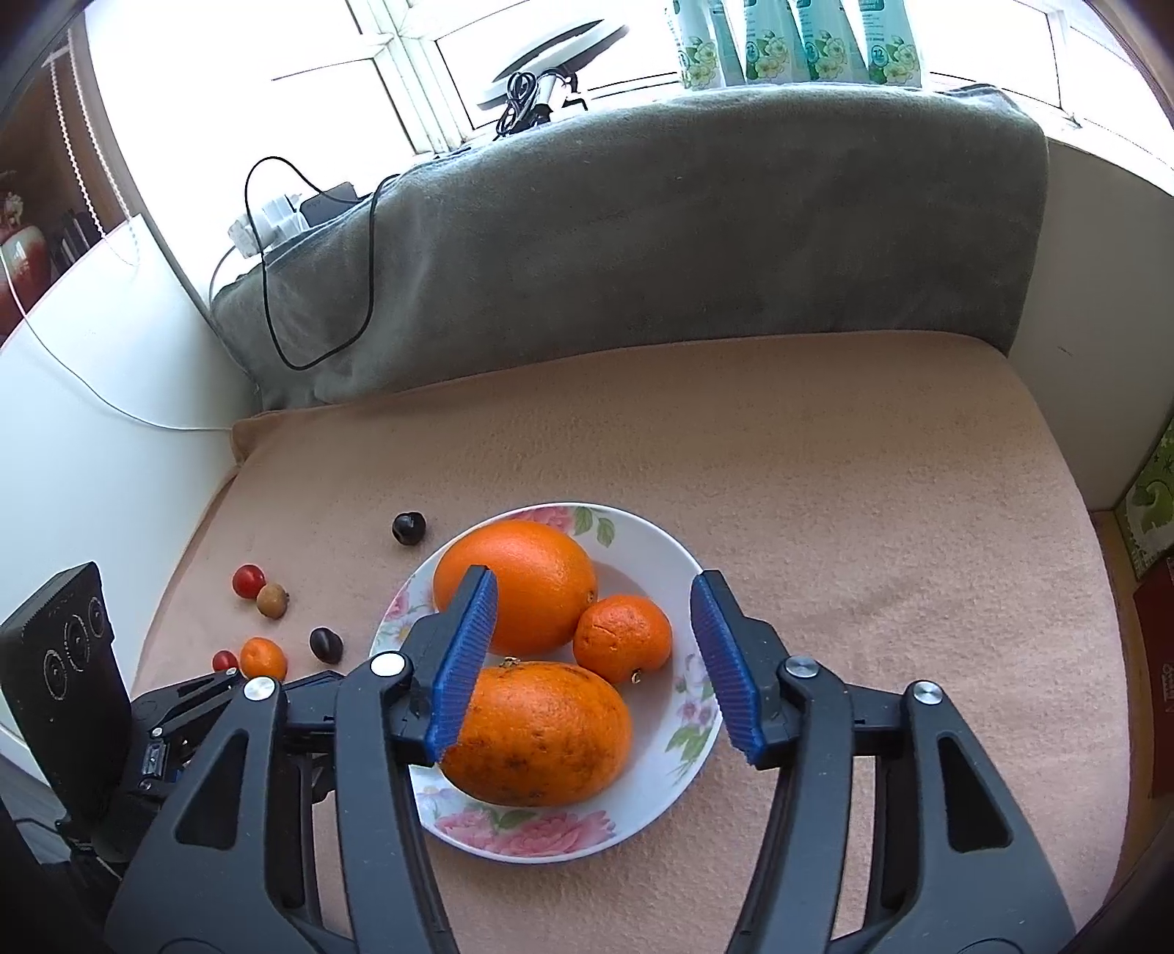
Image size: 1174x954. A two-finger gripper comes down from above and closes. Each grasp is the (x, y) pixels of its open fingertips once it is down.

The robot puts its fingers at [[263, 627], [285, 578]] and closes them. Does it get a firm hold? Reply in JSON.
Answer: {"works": true}

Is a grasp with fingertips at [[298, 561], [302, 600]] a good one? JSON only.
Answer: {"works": false, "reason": "misses"}

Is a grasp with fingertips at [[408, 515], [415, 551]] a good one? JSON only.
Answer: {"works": true}

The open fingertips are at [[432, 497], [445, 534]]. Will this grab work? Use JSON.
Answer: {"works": false, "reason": "misses"}

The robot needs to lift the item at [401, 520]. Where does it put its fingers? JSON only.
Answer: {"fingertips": [[388, 531], [436, 534]]}

